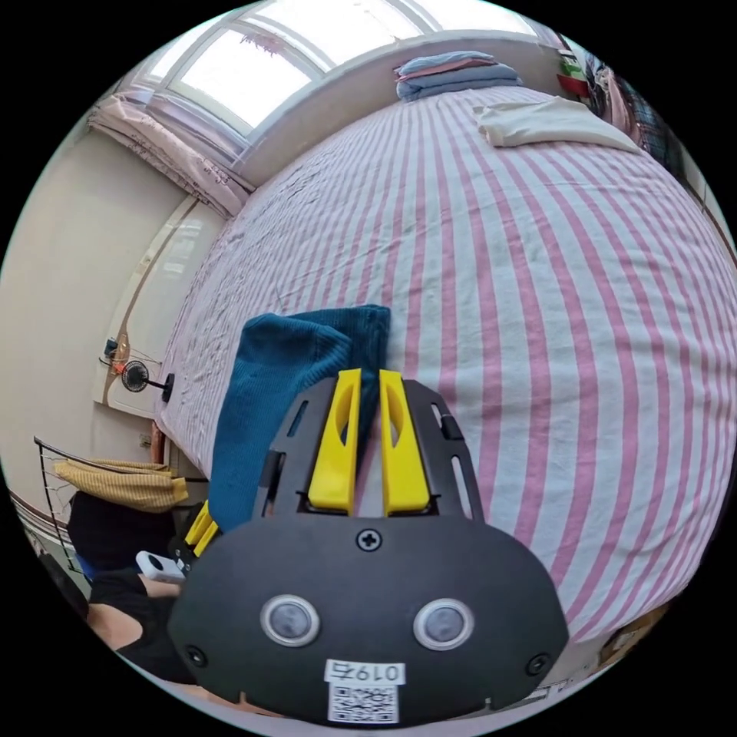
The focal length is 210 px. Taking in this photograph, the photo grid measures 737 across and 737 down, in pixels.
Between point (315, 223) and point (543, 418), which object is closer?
point (543, 418)

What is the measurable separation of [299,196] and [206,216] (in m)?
1.983

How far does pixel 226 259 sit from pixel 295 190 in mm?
670

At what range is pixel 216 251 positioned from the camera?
4.660 feet

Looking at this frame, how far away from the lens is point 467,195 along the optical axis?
0.794ft

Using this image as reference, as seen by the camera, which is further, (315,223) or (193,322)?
(193,322)

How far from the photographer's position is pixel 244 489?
0.903 feet

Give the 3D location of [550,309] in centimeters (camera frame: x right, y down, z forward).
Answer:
(16.6, -6.0, 15.3)

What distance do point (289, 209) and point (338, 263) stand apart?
24.28 inches

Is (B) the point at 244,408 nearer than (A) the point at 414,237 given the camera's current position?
No

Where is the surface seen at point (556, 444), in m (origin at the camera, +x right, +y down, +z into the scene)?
(0.147, 0.055, 0.127)

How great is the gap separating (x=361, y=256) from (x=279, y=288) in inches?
9.63

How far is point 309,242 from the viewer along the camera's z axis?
46.0 cm

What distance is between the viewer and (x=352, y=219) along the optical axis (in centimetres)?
38.8

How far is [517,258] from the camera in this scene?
0.184 metres

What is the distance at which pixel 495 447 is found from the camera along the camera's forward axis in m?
0.160

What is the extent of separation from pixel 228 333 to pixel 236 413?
16.15 inches

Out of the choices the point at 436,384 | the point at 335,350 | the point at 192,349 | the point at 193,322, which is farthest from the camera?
the point at 193,322

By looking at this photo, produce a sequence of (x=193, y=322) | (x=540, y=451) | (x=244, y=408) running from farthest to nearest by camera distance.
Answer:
(x=193, y=322)
(x=244, y=408)
(x=540, y=451)

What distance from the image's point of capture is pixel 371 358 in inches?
9.66

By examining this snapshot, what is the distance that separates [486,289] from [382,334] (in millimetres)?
126

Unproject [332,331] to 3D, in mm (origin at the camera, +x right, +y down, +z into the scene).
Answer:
(-50, -56, 271)

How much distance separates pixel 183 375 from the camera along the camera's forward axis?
915 millimetres
